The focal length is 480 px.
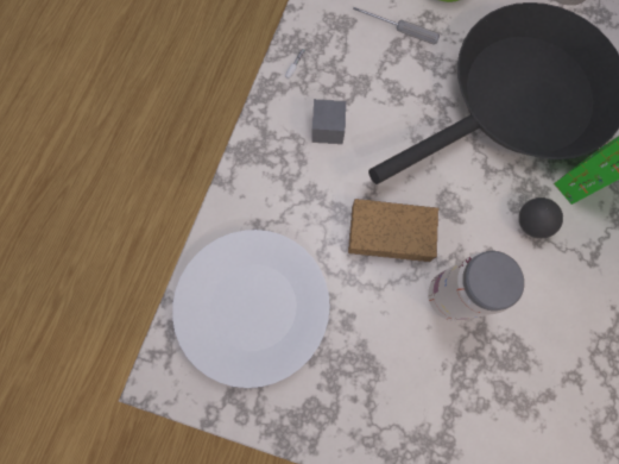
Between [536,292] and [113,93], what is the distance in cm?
127.4

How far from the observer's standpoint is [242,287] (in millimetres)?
601

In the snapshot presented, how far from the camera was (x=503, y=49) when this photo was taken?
2.243 ft

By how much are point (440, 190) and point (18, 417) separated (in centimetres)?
116.0

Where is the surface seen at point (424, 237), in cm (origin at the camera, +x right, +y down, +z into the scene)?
(14.3, 0.7, 58.4)

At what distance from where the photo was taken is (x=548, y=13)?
662 millimetres

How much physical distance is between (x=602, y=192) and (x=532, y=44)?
0.787ft

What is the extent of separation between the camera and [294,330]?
0.587 m

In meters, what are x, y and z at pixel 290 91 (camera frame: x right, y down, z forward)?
(-0.026, -0.197, 0.669)

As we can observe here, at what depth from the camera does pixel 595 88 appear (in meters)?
0.664

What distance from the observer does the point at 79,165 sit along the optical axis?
4.462ft

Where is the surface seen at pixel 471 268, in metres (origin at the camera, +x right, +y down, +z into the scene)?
(0.158, 0.036, 0.462)

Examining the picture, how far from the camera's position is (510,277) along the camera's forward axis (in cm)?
46.0

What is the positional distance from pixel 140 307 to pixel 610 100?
1.126 metres

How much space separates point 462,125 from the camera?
1.987 ft

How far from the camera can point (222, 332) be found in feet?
1.929
